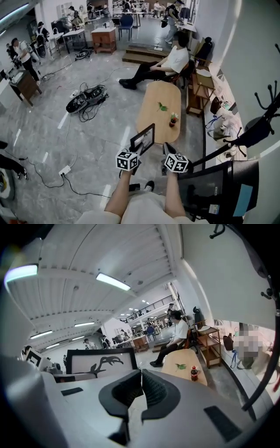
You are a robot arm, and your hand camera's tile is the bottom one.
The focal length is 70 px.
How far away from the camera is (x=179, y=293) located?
296.7 centimetres

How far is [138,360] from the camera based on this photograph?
105.94 inches

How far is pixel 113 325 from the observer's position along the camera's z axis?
4.992 metres

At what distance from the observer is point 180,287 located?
90.95 inches

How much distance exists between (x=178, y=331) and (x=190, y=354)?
0.606 m

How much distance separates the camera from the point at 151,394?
73mm

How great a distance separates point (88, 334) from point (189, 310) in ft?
22.061

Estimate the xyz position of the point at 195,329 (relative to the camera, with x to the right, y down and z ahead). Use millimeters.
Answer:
(1396, -198, 1468)

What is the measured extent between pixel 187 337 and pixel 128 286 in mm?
2380

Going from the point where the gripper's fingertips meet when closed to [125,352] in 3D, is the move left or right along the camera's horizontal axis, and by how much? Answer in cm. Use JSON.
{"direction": "left", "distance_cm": 4.6}

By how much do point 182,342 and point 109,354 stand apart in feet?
4.748

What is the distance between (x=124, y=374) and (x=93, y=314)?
14.341ft

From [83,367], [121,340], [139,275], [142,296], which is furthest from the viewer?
[121,340]

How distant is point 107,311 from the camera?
12.288 feet

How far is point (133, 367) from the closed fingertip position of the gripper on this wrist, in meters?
0.119

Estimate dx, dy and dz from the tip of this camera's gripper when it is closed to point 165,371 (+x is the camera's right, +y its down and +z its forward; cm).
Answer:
(32.9, 41.4, 72.2)

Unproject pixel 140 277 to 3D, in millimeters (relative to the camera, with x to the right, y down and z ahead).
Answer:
(-54, -2327, 2063)

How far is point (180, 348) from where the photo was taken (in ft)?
4.326

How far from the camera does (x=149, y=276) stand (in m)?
2.151

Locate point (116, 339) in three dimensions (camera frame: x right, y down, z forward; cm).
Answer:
(-196.2, 16.3, 493.9)

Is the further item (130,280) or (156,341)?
(156,341)

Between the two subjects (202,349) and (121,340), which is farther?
(121,340)

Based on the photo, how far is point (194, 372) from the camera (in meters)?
0.476

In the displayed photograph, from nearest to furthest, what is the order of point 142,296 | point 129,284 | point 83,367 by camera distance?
point 83,367 → point 129,284 → point 142,296

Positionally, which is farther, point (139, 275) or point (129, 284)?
point (129, 284)

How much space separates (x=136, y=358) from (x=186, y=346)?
220.3cm

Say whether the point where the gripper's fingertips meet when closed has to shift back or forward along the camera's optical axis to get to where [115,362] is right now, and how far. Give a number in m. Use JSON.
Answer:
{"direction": "forward", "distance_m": 0.082}
